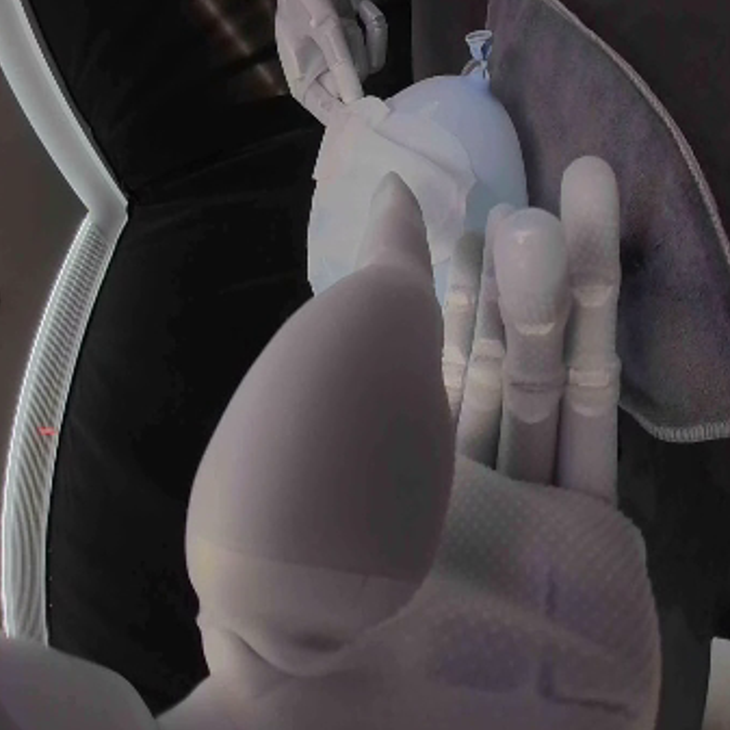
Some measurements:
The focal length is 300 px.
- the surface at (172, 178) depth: 121.0 centimetres
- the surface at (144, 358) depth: 97.5 centimetres
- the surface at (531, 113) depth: 15.2 centimetres
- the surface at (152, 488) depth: 82.8 centimetres
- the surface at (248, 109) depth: 100.6 centimetres
